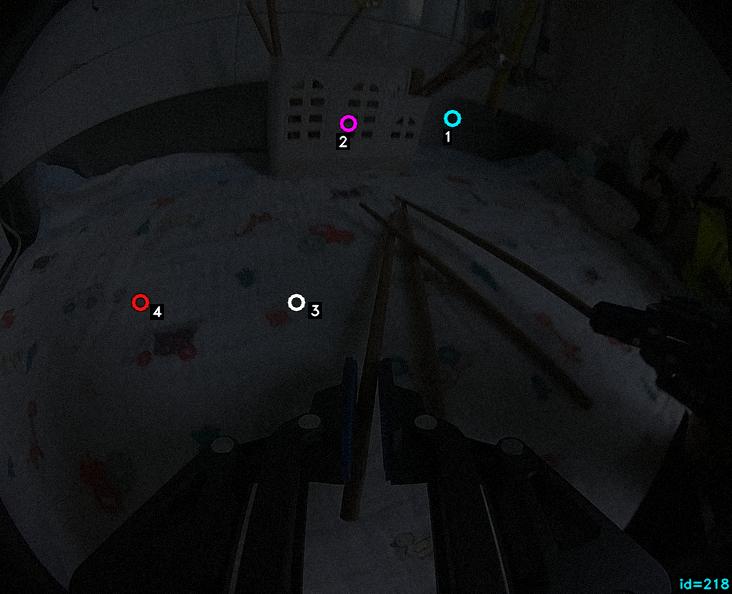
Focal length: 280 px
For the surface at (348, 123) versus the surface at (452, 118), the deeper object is the surface at (452, 118).
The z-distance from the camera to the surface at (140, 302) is 14.7 centimetres.
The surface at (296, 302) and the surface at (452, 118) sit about 42.7 centimetres from each other.
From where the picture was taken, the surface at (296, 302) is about 16.7 centimetres away.
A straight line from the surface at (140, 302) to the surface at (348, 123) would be 26.3 centimetres long.
